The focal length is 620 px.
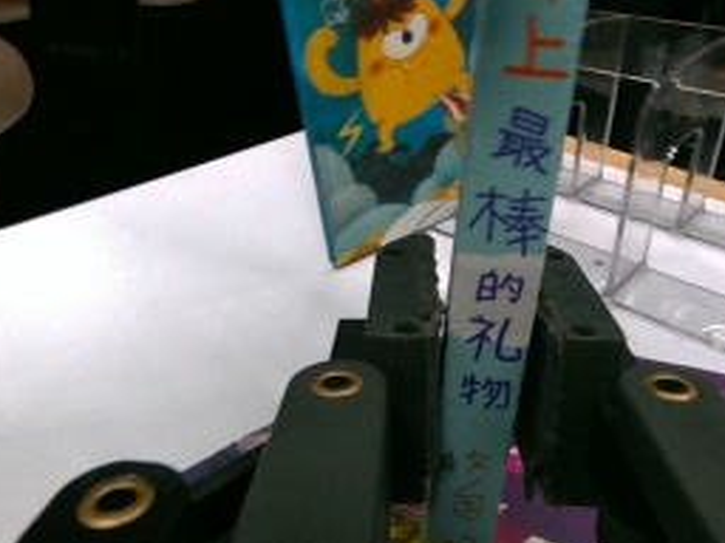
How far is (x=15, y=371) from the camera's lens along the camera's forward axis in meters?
0.328

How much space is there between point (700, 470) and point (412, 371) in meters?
0.033

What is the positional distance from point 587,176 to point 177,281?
0.308m

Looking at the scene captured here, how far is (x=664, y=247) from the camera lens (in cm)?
38.0

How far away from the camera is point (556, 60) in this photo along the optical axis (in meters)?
0.059

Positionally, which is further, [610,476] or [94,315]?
[94,315]

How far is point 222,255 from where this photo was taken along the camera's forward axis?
409 millimetres

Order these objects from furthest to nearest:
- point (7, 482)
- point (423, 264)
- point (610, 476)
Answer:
point (7, 482) > point (423, 264) > point (610, 476)

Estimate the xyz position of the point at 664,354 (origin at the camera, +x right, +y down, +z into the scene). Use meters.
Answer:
(0.154, 0.043, 0.300)

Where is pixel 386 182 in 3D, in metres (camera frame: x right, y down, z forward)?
(0.016, -0.055, 0.384)

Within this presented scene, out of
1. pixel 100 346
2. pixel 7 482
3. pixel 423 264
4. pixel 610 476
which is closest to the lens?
pixel 610 476

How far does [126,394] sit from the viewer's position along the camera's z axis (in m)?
0.308

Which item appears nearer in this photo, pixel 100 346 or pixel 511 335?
pixel 511 335

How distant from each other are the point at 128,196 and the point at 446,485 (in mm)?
459

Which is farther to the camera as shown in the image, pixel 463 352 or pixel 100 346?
pixel 100 346

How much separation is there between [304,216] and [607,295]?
0.216m

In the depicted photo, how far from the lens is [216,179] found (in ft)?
1.673

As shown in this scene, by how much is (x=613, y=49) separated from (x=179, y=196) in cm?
33.5

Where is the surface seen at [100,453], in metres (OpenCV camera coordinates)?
(-0.113, 0.079, 0.278)

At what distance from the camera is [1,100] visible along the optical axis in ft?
0.448

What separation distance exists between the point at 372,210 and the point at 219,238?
113 mm

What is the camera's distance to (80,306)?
1.219ft

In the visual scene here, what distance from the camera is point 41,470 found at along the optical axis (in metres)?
0.273
